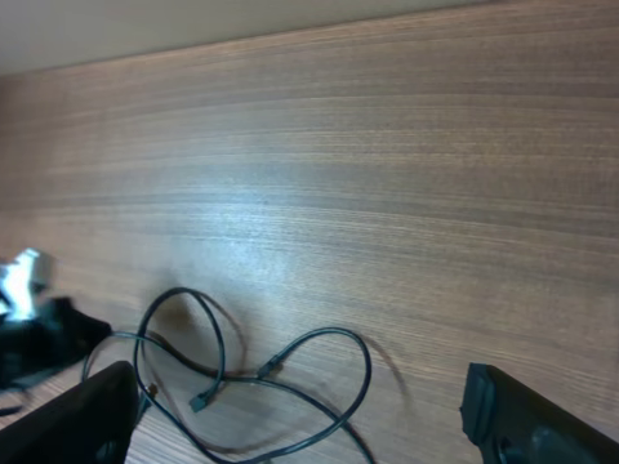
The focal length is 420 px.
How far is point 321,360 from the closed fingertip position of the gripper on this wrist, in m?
0.348

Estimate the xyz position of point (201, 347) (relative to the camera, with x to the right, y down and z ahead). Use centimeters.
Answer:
(-12.7, 13.7, 49.4)

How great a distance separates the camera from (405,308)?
0.405 metres

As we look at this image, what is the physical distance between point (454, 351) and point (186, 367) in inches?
12.09

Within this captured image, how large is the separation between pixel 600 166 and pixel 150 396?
537mm

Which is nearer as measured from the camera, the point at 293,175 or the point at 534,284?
the point at 534,284

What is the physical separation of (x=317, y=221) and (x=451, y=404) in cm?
22.3

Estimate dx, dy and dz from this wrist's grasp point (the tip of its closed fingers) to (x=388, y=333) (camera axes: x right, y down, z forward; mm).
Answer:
(78, 64, 312)

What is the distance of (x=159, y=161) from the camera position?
1.929 feet

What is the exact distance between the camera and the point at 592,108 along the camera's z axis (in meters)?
0.371

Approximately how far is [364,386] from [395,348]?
47mm

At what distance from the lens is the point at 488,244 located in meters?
0.385

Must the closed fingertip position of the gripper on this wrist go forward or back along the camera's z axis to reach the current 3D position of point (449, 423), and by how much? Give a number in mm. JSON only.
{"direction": "forward", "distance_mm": 274}

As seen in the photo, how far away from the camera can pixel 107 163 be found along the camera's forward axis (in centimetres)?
63.5

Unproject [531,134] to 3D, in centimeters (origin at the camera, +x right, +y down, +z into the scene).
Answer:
(20.7, -9.1, 38.9)

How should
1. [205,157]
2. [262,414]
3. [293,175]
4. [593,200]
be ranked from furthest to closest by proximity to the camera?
1. [205,157]
2. [293,175]
3. [262,414]
4. [593,200]

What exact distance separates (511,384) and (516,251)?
12.92 inches

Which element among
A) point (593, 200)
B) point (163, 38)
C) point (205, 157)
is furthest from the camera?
point (163, 38)

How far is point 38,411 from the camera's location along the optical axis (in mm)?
67

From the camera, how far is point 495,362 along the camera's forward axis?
36.3cm

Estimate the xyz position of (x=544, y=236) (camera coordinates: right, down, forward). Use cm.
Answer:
(20.7, 0.4, 36.7)

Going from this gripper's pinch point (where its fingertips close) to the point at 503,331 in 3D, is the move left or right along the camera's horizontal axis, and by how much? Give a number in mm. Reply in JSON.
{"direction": "right", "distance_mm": 171}

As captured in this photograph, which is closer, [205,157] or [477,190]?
[477,190]

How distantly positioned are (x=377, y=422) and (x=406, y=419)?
28 mm

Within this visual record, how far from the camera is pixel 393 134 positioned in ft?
1.466

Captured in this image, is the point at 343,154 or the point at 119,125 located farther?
the point at 119,125

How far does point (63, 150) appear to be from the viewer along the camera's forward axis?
2.264 feet
